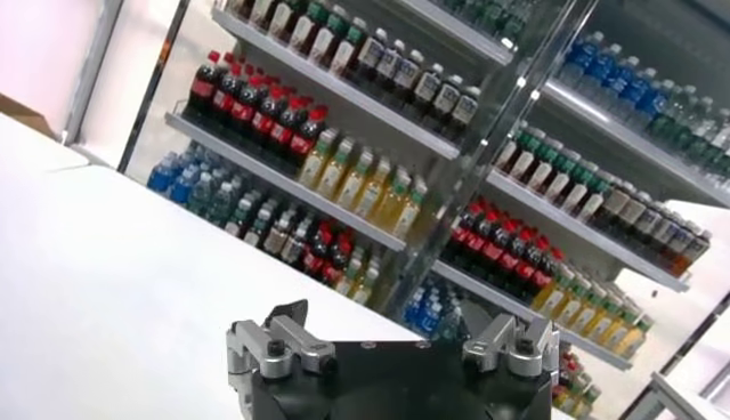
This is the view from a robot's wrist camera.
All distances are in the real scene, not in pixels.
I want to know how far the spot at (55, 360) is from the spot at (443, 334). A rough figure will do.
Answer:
1.3 meters
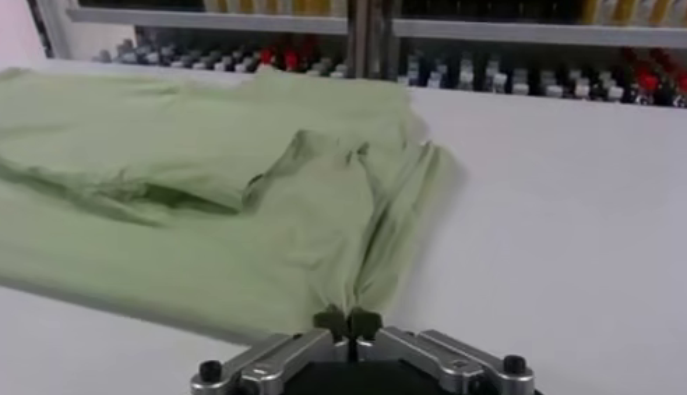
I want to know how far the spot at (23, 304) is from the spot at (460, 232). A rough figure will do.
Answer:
0.3 meters
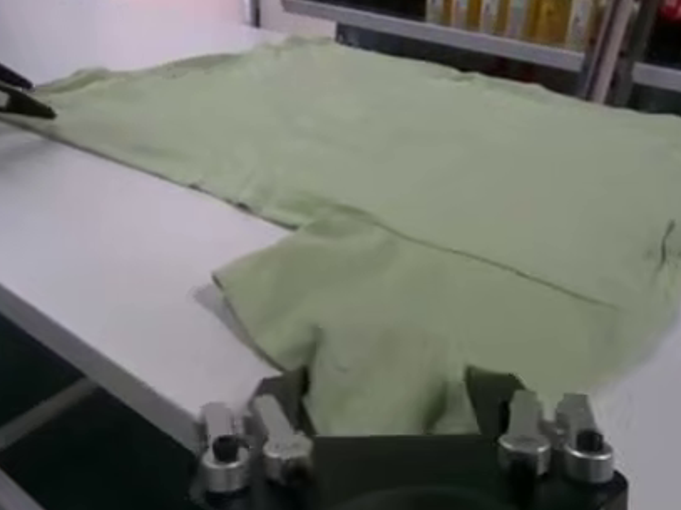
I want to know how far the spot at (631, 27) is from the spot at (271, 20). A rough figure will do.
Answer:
1.7 meters
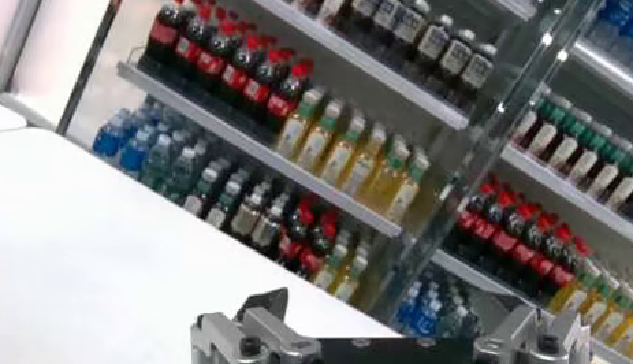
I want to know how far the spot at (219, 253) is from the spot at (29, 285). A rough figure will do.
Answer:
0.2 meters
